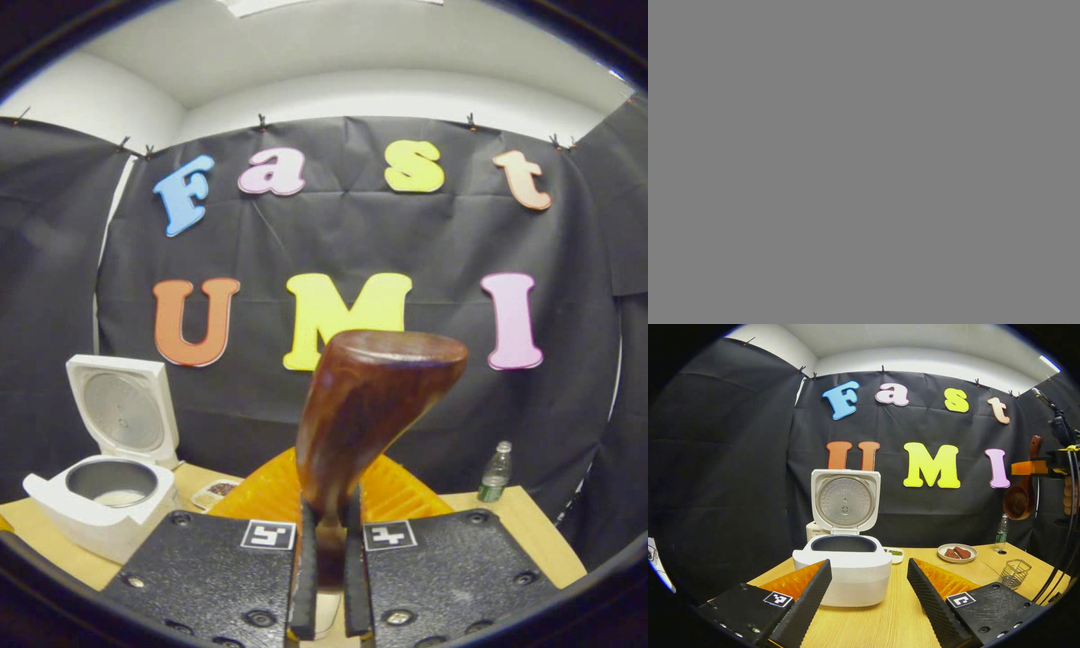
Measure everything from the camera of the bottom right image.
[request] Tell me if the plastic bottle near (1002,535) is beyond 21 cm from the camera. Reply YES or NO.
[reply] YES
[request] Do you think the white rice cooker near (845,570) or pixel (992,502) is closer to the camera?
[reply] The white rice cooker near (845,570)
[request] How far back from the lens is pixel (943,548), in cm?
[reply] 65.7 cm
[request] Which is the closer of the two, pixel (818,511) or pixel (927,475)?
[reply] Pixel (818,511)
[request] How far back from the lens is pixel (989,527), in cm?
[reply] 75.5 cm
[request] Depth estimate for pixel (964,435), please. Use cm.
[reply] 83.0 cm
